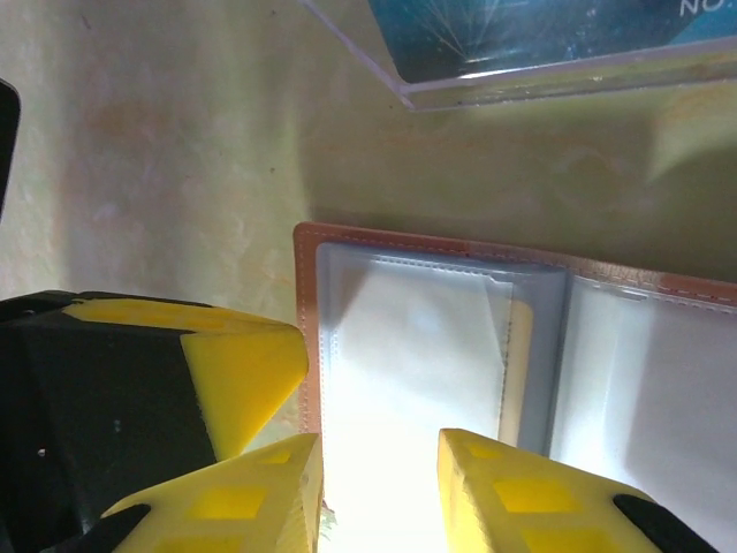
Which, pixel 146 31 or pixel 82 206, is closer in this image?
pixel 146 31

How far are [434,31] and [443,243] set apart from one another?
5.0 centimetres

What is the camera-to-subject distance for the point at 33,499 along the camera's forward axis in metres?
0.10

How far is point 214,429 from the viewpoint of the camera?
109 mm

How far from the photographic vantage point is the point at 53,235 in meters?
0.28

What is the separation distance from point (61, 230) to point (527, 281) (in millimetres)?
288

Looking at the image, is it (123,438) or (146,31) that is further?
(146,31)

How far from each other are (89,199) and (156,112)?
8.8cm

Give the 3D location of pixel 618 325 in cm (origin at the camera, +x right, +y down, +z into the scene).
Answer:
(4.9, 1.0, 8.9)

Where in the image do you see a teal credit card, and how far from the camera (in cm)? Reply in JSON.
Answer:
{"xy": [553, 29], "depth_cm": 8.1}

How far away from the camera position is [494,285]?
3.95 inches

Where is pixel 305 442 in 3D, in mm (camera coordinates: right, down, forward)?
(-12, 31, 84)

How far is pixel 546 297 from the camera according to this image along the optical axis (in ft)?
0.32

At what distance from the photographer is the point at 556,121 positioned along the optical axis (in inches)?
3.81

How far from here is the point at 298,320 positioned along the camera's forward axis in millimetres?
158

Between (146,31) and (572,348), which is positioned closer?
(572,348)

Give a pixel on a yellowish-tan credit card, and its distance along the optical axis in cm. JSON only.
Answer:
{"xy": [522, 357], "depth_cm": 10.0}

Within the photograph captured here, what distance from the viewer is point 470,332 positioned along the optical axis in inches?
4.17

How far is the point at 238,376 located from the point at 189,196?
3.94 inches
